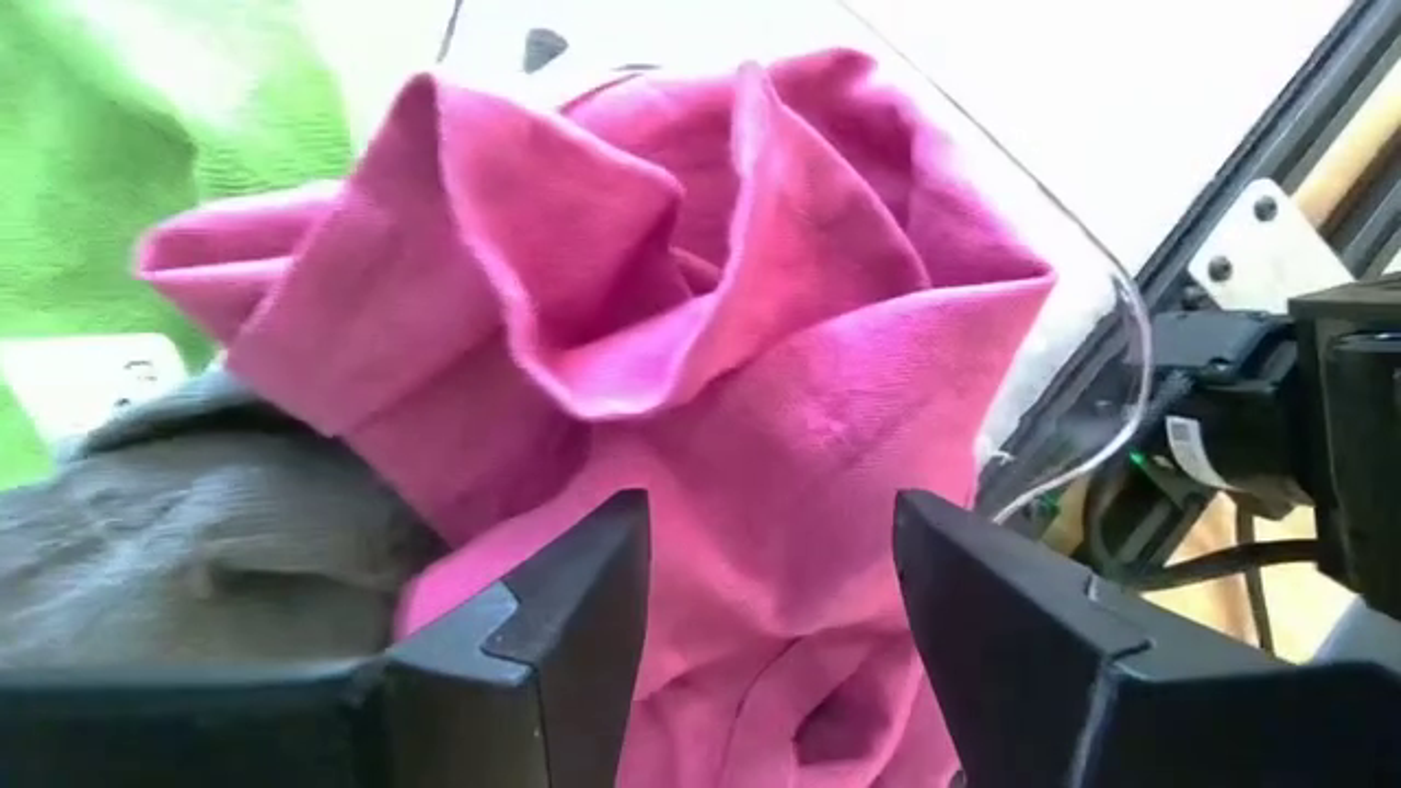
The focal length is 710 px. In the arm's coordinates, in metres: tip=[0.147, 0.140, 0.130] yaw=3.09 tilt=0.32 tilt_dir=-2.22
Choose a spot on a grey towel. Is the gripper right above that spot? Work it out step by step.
Grey towel: at (211, 543)
Spot straight below the gripper: (746, 486)
Offset right in the image ~ -0.097 m
Offset up in the image ~ -0.010 m
Image right, in the arm's axes = (cos(yaw), sin(yaw)) = (cos(3.09), sin(3.09)) = (-0.999, 0.052)
Image up, in the arm's axes = (-sin(yaw), cos(yaw)) = (-0.052, -0.999)
Move = offset right * image right + offset up * image up = -0.097 * (-0.999, 0.052) + (-0.010) * (-0.052, -0.999) = (0.097, 0.005) m
Target = tip + move = (0.147, 0.140) + (0.097, 0.005) = (0.244, 0.145) m
Distance to move = sqrt(0.097**2 + 0.005**2) = 0.097 m
Lined up (within 0.02 m)? 0.097 >= 0.02, so no
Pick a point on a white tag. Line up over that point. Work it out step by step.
White tag: at (1185, 427)
Spot straight below the gripper: (746, 486)
Offset right in the image ~ 0.163 m
Offset up in the image ~ -0.003 m
Image right, in the arm's axes = (cos(yaw), sin(yaw)) = (cos(3.09), sin(3.09)) = (-0.999, 0.052)
Image up, in the arm's axes = (-sin(yaw), cos(yaw)) = (-0.052, -0.999)
Move = offset right * image right + offset up * image up = 0.163 * (-0.999, 0.052) + (-0.003) * (-0.052, -0.999) = (-0.163, 0.011) m
Target = tip + move = (0.147, 0.140) + (-0.163, 0.011) = (-0.016, 0.151) m
Distance to move = sqrt((-0.163)**2 + 0.011**2) = 0.163 m
Already lined up (within 0.02 m)? 0.163 >= 0.02, so no
